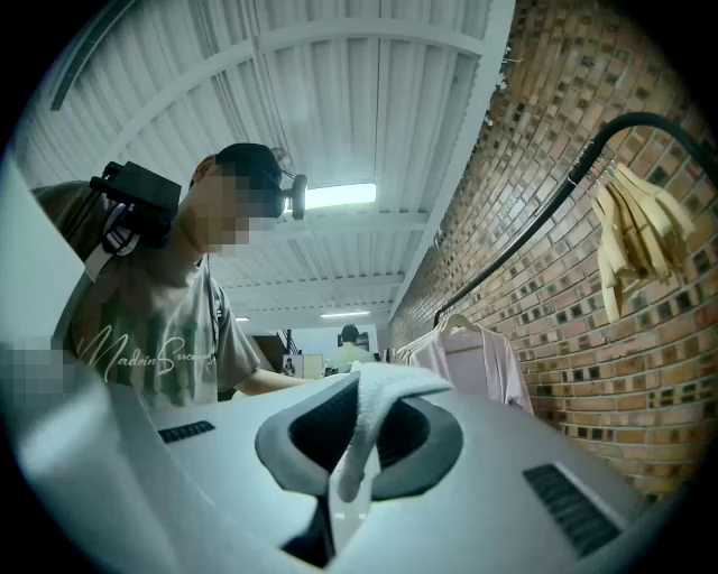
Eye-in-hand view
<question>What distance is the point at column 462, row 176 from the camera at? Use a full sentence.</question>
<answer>In camera coordinates, the point at column 462, row 176 has a depth of 3.2 ft.</answer>
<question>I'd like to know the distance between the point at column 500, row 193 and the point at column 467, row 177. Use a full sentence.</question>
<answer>Measured point to point, the point at column 500, row 193 and the point at column 467, row 177 are 1.1 ft apart.</answer>
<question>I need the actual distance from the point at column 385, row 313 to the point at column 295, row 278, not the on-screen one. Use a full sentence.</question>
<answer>The direct distance between the point at column 385, row 313 and the point at column 295, row 278 works out to 7.2 ft.</answer>
